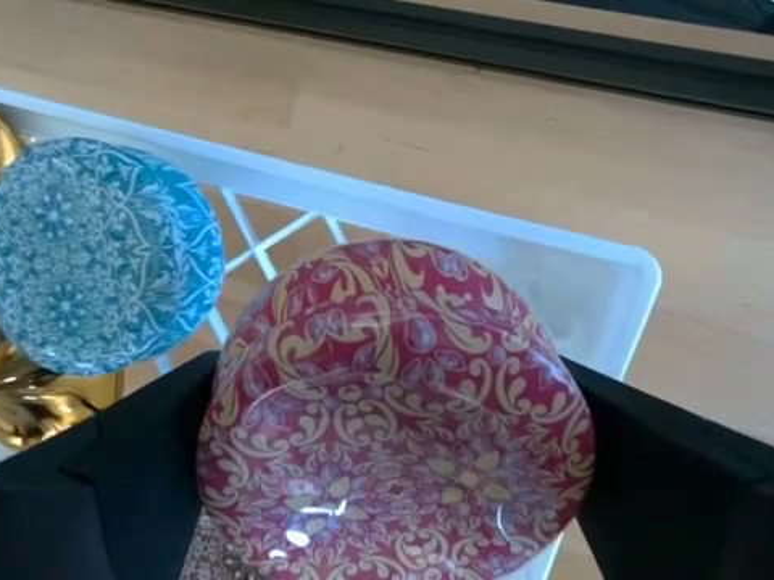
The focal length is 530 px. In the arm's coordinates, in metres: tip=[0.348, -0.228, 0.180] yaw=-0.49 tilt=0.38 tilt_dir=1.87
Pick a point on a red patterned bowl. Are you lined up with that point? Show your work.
Red patterned bowl: at (397, 401)
Spot straight below the gripper: (387, 378)
Error right in the image ~ 0.006 m
Error up in the image ~ 0.003 m
Image right, in the arm's axes = (cos(yaw), sin(yaw)) = (cos(-0.49), sin(-0.49)) = (0.882, -0.471)
Image up, in the arm's axes = (-sin(yaw), cos(yaw)) = (0.471, 0.882)
Move = error right * image right + error up * image up = 0.006 * (0.882, -0.471) + 0.003 * (0.471, 0.882) = (0.007, 0.000) m
New position = tip + move = (0.348, -0.228) + (0.007, 0.000) = (0.355, -0.228) m
Length of the move = sqrt(0.007**2 + 0.000**2) = 0.007 m
Lined up (within 0.02 m)? 0.007 < 0.02, so yes
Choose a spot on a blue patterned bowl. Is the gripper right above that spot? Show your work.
Blue patterned bowl: at (100, 256)
Spot straight below the gripper: (387, 378)
Error right in the image ~ -0.072 m
Error up in the image ~ 0.024 m
Image right, in the arm's axes = (cos(yaw), sin(yaw)) = (cos(-0.49), sin(-0.49)) = (0.882, -0.471)
Image up, in the arm's axes = (-sin(yaw), cos(yaw)) = (0.471, 0.882)
Move = error right * image right + error up * image up = -0.072 * (0.882, -0.471) + 0.024 * (0.471, 0.882) = (-0.052, 0.055) m
New position = tip + move = (0.348, -0.228) + (-0.052, 0.055) = (0.296, -0.173) m
Length of the move = sqrt((-0.052)**2 + 0.055**2) = 0.076 m
Lined up (within 0.02 m)? 0.076 >= 0.02, so no
